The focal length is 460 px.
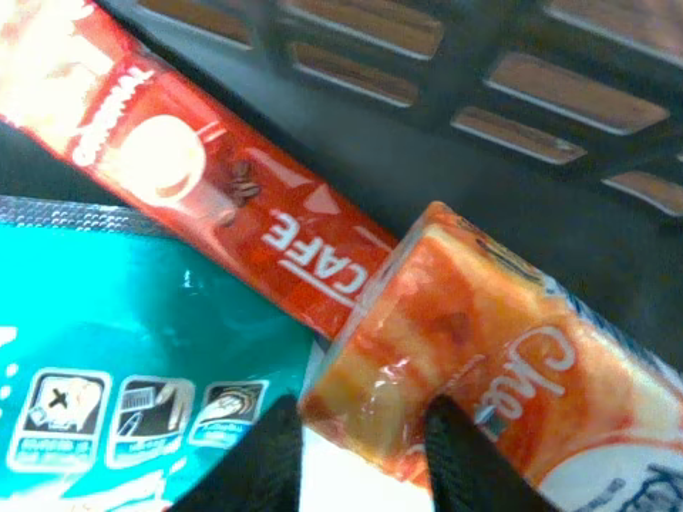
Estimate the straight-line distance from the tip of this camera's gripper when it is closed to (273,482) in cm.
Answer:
2.5

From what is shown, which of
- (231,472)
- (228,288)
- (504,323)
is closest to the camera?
(231,472)

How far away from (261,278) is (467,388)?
5.1 cm

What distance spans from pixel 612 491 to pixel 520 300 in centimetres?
4.3

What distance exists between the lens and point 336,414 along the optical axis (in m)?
0.091

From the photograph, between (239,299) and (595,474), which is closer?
(595,474)

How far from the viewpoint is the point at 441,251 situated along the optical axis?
0.275 feet

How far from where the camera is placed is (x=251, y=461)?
0.219 feet

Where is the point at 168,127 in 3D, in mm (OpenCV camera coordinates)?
(-39, -29, 105)

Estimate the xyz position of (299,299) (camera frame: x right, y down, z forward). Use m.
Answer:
(-0.010, 0.010, 0.107)

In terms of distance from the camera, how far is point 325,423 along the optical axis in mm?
92

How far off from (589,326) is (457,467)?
3.8 cm

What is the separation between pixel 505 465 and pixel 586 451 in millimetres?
35

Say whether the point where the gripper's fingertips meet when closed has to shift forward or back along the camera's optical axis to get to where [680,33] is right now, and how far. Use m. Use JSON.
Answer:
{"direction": "forward", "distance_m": 0.051}

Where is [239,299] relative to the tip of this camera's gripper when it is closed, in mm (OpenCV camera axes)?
(-29, -23, 21)

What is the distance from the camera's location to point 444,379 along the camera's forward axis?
0.088 m

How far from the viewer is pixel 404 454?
9.1cm

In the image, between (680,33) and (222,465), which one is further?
(680,33)

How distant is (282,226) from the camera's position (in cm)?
10.7

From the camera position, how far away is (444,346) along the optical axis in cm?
8.6

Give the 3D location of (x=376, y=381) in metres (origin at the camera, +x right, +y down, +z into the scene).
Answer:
(0.007, 0.024, 0.089)

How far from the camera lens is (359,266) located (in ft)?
0.352

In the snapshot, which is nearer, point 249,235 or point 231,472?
point 231,472

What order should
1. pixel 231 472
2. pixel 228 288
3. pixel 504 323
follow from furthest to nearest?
pixel 228 288 → pixel 504 323 → pixel 231 472

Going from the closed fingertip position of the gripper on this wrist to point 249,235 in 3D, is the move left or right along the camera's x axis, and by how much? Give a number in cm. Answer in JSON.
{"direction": "left", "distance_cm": 2.5}
